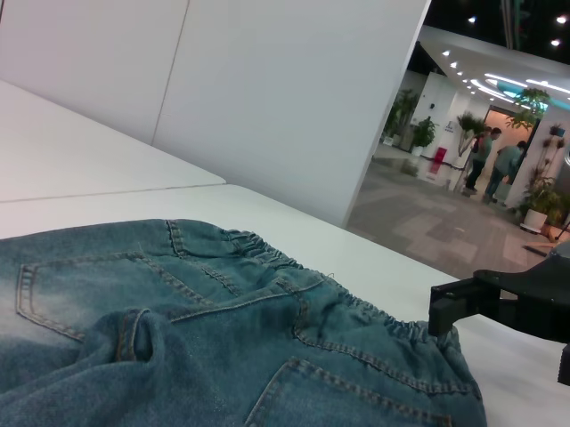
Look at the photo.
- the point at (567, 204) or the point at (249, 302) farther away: the point at (567, 204)
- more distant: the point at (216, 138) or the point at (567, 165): the point at (567, 165)
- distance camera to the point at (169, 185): 75.9 cm
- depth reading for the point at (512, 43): 472.8 cm
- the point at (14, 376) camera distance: 27.3 cm
